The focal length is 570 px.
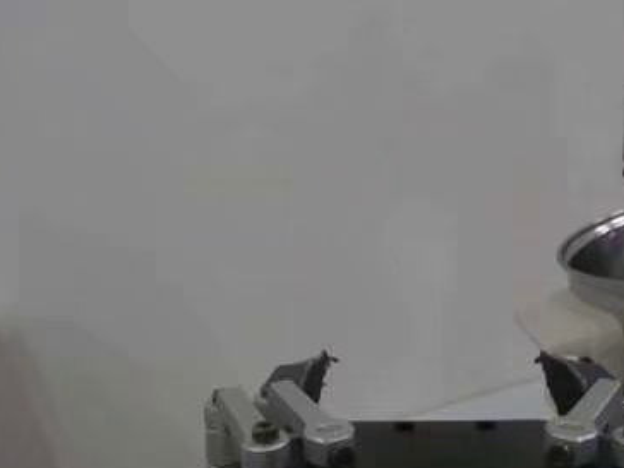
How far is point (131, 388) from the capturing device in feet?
2.332

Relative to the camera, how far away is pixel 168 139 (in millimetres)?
660

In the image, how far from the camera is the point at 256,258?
67.6 cm

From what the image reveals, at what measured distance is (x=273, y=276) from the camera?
2.225 ft

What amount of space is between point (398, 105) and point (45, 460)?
23.50 inches

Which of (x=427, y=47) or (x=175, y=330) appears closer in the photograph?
(x=427, y=47)

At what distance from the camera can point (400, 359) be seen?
688 millimetres

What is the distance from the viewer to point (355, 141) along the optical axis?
2.124ft

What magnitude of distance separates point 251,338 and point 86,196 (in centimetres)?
24.3

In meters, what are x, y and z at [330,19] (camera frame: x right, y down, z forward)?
(0.022, -0.237, 0.629)

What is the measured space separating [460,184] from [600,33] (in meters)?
0.241

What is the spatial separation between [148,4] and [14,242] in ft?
0.993

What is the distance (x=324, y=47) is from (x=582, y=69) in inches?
11.82

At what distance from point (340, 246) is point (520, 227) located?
0.714 ft

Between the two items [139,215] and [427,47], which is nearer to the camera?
[427,47]

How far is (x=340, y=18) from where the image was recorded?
2.060 ft

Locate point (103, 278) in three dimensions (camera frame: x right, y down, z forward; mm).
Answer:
(-233, 51, 689)

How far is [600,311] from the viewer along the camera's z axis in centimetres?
31.2

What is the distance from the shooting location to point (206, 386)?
706mm

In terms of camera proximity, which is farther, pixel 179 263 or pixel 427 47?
pixel 179 263

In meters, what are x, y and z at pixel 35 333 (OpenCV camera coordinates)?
(-0.313, 0.114, 0.705)
